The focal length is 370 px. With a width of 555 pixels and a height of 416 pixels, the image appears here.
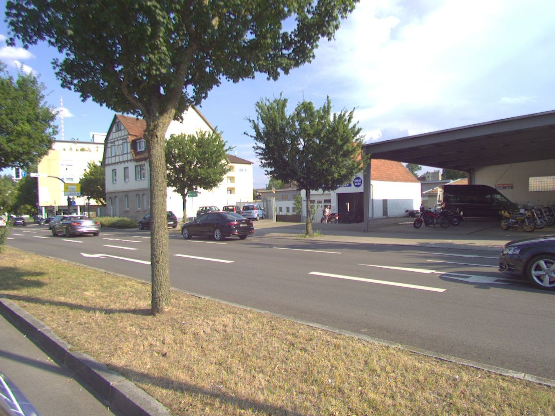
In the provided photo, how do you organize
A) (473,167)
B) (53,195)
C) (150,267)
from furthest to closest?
(53,195) > (473,167) > (150,267)

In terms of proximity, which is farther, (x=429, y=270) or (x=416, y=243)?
(x=416, y=243)

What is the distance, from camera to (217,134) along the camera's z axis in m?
26.9

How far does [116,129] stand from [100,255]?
32.5m

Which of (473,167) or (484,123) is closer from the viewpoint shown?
(484,123)

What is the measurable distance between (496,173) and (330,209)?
16550mm

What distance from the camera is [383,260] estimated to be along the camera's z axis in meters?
10.3

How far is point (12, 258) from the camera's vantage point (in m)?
12.0

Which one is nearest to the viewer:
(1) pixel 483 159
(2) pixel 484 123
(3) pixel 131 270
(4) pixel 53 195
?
(3) pixel 131 270

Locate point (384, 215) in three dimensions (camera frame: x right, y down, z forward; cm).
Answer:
(990, 68, 3320)

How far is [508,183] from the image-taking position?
106 ft

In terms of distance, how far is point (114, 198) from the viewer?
42.7 m

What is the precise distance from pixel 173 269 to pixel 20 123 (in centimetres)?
647

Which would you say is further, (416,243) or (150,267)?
(416,243)

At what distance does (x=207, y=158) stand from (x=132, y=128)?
19549mm

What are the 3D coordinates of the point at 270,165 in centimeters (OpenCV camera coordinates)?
(-34, -230, 2007)

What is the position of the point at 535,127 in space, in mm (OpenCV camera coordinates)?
(10897, -3330, 14853)

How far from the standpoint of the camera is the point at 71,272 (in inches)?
342

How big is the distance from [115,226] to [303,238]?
22.5 metres

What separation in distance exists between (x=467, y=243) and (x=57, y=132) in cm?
1559

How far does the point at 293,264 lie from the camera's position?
33.1 feet

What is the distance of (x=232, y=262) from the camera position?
35.6 feet

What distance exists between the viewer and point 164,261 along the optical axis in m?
11.1
